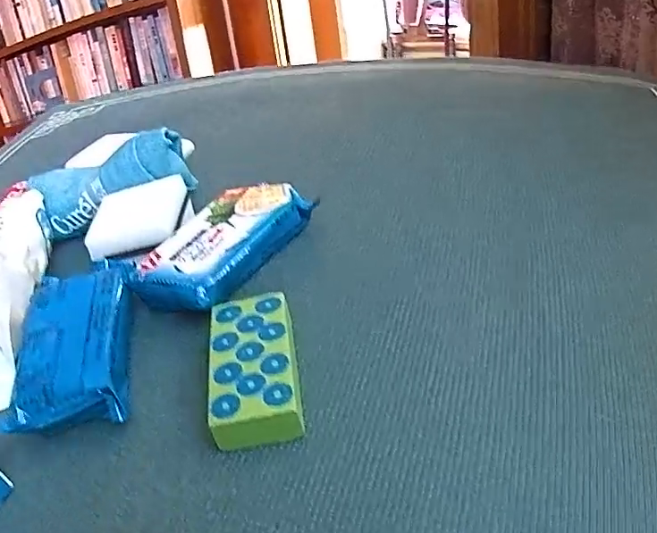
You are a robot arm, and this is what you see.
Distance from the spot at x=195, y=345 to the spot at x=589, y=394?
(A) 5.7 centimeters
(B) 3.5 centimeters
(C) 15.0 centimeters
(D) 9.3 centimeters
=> C
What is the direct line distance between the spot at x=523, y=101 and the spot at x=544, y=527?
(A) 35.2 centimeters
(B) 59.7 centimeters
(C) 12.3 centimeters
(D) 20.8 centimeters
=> A
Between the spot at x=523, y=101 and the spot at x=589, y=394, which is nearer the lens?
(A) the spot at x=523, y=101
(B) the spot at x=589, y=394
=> B
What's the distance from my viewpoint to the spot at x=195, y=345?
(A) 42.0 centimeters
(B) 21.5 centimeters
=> B
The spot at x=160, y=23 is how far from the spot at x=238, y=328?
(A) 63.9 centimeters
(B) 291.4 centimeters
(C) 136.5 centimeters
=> C
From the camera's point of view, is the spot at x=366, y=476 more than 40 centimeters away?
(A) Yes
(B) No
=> B
